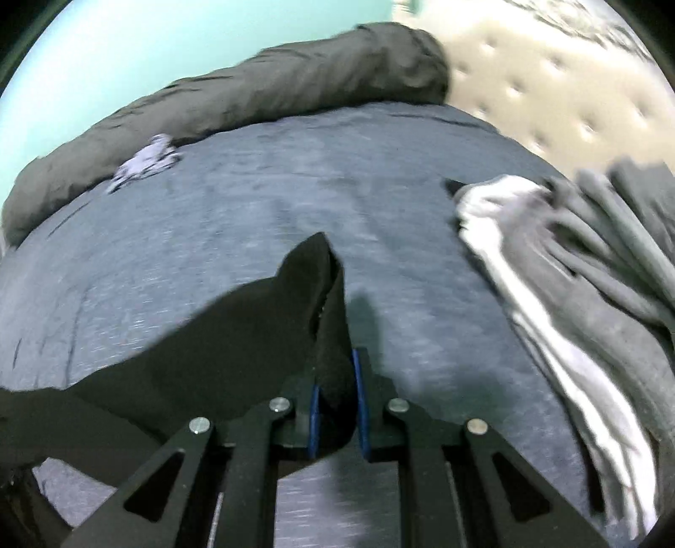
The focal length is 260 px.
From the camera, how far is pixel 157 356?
7.51 inches

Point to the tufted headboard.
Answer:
[561,84]

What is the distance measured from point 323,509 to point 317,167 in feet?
1.428

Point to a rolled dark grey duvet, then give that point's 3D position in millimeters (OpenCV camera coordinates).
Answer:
(262, 92), at (-189, -492, 491)

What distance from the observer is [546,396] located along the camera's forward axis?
0.146 metres

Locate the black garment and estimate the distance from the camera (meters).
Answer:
[311, 304], 0.191 meters

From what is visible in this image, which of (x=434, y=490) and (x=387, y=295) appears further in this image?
(x=387, y=295)

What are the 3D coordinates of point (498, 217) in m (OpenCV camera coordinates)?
(0.142, -0.063, 0.191)

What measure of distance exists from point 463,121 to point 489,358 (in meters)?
0.557

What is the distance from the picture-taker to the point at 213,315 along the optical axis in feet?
0.694

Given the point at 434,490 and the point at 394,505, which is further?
the point at 394,505

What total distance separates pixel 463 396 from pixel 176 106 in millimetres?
844

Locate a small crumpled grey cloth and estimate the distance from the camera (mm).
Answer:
[146, 162], 455 mm

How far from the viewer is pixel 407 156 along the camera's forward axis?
1.286 feet

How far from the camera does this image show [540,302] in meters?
0.147

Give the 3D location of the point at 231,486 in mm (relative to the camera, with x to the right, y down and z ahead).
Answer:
(-25, 47, 44)

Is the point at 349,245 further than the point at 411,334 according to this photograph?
Yes

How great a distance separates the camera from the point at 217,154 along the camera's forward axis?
0.468m

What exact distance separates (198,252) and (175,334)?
0.386 ft

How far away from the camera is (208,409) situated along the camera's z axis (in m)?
0.160

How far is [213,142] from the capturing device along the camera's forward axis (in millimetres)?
508
